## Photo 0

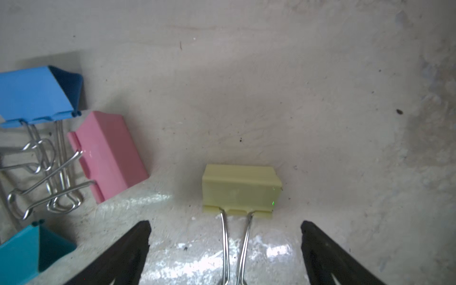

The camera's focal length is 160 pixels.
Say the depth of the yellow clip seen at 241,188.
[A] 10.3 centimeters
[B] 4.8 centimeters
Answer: A
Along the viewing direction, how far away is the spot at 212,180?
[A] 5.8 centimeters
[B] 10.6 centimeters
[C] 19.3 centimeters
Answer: B
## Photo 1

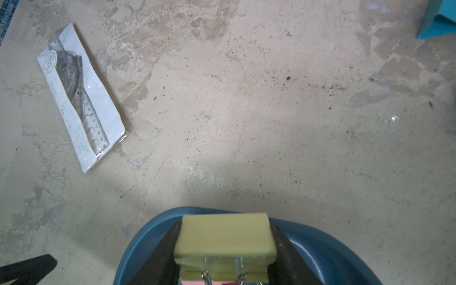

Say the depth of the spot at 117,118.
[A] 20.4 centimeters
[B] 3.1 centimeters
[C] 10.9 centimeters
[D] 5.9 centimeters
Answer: A
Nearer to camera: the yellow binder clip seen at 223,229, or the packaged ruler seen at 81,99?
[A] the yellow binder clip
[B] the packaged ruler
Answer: A
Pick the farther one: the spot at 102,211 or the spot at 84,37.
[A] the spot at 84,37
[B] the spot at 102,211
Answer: A
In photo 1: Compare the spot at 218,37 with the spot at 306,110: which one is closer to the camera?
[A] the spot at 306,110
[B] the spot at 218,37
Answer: A
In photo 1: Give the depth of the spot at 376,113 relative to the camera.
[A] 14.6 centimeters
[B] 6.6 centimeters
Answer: A
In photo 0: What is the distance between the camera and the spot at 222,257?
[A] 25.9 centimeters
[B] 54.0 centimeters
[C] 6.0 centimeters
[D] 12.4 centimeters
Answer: D
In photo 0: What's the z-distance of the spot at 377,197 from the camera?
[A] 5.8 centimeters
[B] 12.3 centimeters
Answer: B
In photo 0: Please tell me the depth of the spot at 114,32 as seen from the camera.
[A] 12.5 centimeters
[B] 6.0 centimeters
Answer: A
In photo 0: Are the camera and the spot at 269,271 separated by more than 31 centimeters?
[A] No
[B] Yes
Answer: A
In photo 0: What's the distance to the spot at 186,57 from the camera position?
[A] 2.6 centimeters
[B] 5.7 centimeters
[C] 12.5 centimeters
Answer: C
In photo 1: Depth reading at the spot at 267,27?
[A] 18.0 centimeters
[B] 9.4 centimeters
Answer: A
